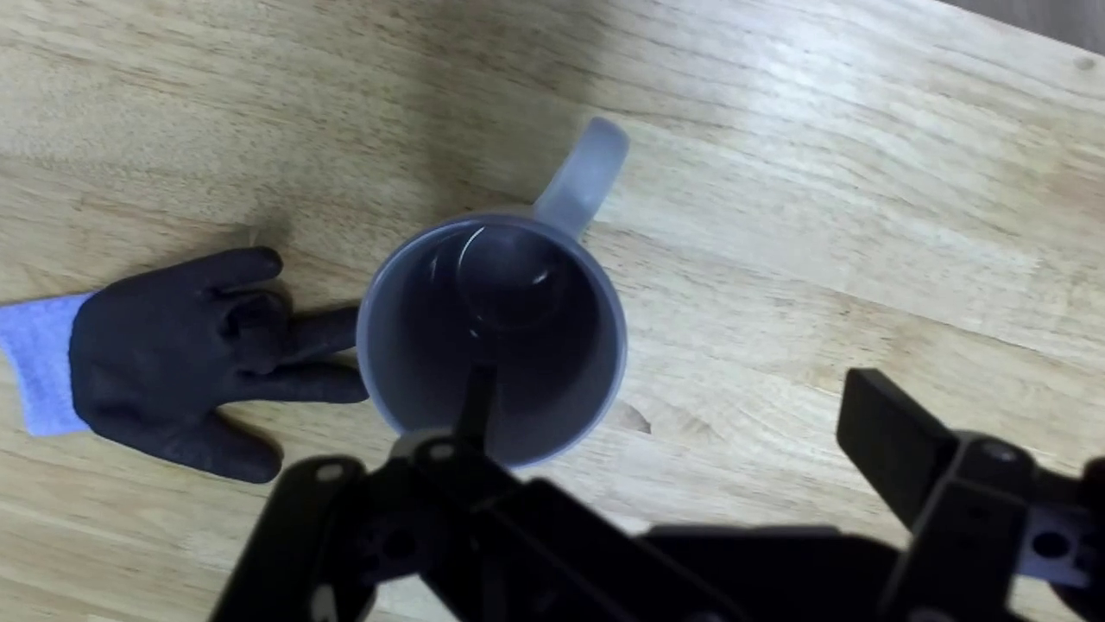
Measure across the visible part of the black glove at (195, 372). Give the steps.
Real span ≈ 13.2 cm
Endpoints: (72, 389), (331, 355)
Apparent span = √((331 − 72)² + (389 − 355)²) = 261 px
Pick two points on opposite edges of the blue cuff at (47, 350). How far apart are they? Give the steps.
Real span ≈ 7.5 cm
Endpoints: (47, 299), (47, 435)
Apparent span = 435 − 299 = 136 px
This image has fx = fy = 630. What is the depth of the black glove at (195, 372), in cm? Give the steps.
Depth = focal length × real span / apparent span = 630 × 13.2 / 261 = 31.9 cm
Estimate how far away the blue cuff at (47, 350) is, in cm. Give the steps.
Depth = focal length × real span / apparent span = 630 × 7.5 / 136 = 34.7 cm
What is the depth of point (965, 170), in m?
0.308
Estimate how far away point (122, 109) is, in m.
0.301
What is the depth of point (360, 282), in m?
0.323
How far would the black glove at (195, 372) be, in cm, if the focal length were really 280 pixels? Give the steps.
Depth = focal length × real span / apparent span = 280 × 13.2 / 261 = 14.2 cm
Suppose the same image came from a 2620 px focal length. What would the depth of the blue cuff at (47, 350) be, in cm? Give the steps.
Depth = focal length × real span / apparent span = 2620 × 7.5 / 136 = 144.5 cm
